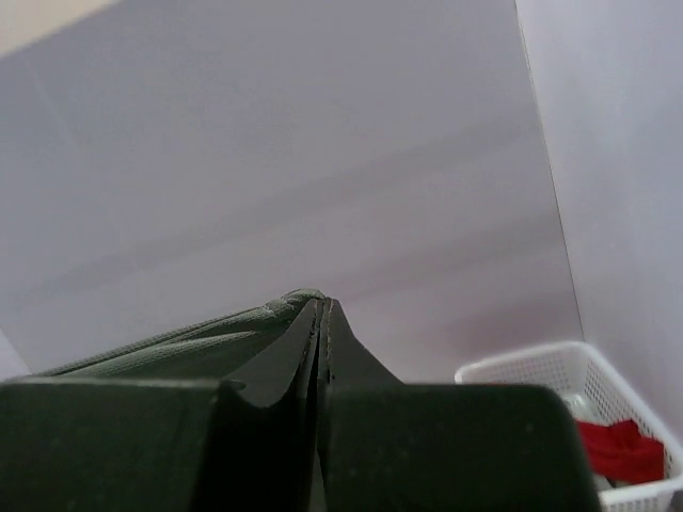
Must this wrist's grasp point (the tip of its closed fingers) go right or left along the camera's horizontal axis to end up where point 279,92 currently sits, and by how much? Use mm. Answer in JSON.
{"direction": "left", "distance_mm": 104}

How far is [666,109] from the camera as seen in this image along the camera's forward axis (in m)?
0.384

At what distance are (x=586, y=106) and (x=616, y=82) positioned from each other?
8.3 centimetres

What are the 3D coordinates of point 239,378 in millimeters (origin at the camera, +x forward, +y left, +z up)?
(79, 19, -22)

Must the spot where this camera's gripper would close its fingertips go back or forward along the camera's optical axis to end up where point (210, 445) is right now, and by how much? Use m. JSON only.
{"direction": "back", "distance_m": 0.117}

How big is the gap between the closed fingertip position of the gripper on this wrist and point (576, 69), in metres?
0.554

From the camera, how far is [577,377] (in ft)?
2.663

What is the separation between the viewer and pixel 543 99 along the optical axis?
66.2 cm

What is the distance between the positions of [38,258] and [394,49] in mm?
837

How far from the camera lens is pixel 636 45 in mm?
400

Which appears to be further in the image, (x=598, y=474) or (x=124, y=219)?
(x=124, y=219)

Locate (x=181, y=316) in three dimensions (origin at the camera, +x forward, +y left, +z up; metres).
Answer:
(0.897, 0.344, -0.116)

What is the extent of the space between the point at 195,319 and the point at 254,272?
17.8 cm

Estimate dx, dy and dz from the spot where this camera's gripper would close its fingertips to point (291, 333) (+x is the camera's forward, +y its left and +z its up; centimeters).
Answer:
(-4.1, 0.7, -0.2)

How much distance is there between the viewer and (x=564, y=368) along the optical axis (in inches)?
32.46

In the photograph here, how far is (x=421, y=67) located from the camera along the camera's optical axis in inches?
27.39

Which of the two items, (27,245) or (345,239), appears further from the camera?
(27,245)

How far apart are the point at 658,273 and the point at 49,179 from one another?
3.367 ft

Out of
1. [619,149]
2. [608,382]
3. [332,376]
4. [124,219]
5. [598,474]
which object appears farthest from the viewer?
[124,219]

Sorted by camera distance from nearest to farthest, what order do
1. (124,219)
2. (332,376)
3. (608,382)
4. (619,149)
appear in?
(332,376) → (619,149) → (608,382) → (124,219)

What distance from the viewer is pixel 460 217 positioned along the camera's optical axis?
0.773 m

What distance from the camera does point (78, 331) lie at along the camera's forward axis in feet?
3.078

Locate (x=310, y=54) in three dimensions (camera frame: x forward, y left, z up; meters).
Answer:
(0.704, 0.054, 0.352)

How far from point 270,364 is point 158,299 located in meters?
0.888

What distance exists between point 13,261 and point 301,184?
0.663 meters

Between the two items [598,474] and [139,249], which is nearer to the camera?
[598,474]

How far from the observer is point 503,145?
72.3cm
